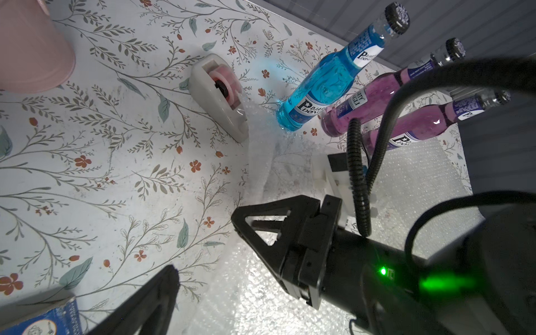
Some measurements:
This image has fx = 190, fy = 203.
The horizontal offset in the image from the tool tip to the bright blue wine bottle at [328, 81] is 7.7 centimetres to the right.
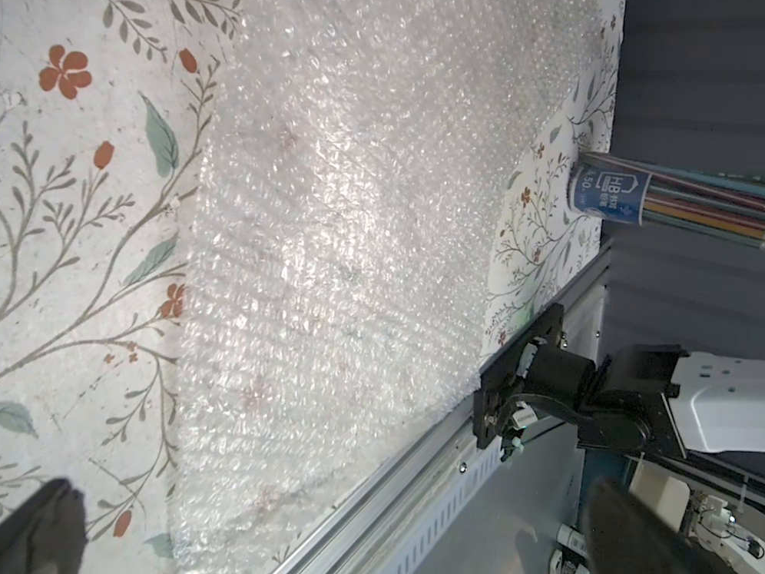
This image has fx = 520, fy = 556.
The horizontal offset in the image from the tool tip to the bubble wrap at [423, 17] is 5.9 centimetres to the right.
